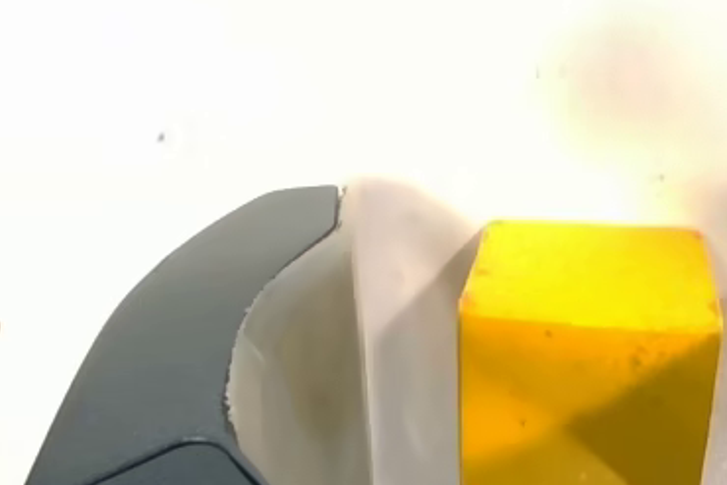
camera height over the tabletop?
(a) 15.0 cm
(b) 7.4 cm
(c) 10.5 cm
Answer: a
